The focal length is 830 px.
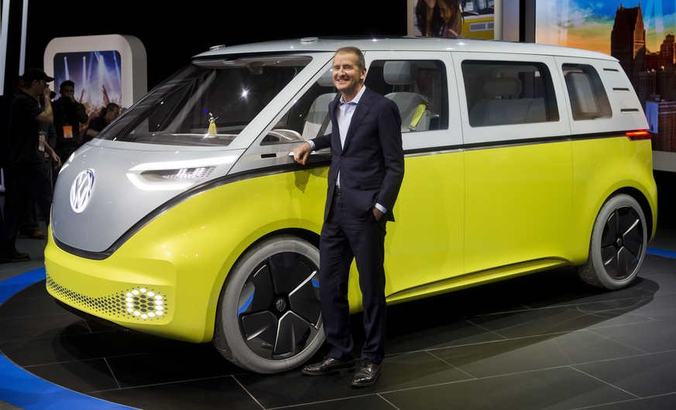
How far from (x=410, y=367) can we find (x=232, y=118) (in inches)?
62.7

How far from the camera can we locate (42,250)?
7.87 meters

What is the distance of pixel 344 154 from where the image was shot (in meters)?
3.97

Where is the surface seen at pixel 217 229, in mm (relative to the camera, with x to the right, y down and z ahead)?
(-566, 114, 3891)

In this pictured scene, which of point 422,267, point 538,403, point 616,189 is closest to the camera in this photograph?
point 538,403

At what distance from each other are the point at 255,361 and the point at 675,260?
447 cm

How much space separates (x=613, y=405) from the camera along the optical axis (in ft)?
12.5

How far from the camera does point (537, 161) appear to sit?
5.14 meters

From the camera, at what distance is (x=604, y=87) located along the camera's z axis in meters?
5.78

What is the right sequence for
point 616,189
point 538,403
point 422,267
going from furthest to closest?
1. point 616,189
2. point 422,267
3. point 538,403

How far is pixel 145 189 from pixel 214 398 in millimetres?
1039

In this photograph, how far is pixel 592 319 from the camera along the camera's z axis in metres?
5.25

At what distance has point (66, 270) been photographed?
13.7 ft

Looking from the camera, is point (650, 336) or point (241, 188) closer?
point (241, 188)

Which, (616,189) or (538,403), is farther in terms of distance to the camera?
(616,189)

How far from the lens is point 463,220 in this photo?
4.78 m

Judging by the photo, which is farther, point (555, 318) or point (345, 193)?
point (555, 318)

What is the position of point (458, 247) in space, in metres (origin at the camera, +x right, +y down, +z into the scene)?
(0.69, 0.24, 4.79)

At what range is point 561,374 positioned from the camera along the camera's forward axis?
13.9 ft

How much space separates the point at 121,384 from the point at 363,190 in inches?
60.5

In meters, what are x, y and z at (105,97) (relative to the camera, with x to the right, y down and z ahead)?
(-3.16, -1.46, 11.27)

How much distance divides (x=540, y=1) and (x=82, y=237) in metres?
7.07

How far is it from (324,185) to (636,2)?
5.92 meters
